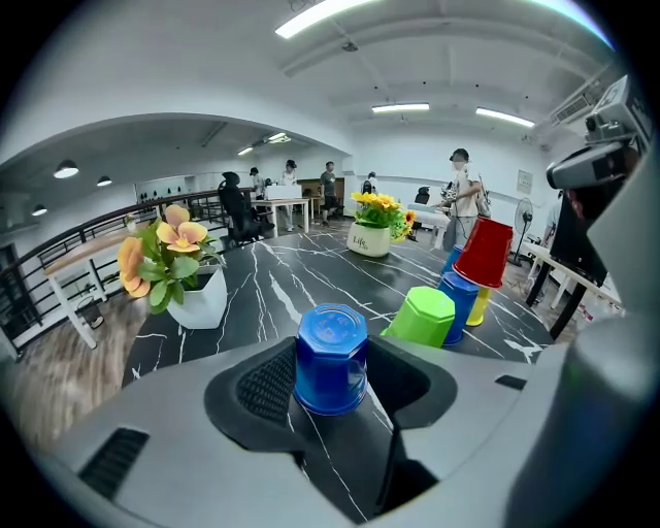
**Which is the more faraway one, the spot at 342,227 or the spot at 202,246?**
spot at 342,227

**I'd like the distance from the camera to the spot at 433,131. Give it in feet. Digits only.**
10.1

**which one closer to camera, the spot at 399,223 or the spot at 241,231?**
spot at 399,223

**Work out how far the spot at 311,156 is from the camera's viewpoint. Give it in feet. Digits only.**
16.3

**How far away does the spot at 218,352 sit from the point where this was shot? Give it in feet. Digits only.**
0.5

